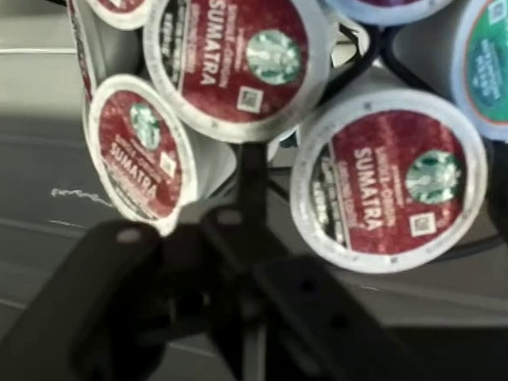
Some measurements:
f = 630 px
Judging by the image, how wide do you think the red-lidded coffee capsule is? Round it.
The true width of the red-lidded coffee capsule is 5 centimetres.
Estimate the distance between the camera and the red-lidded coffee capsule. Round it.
The red-lidded coffee capsule appears at a camera distance of 16 centimetres.
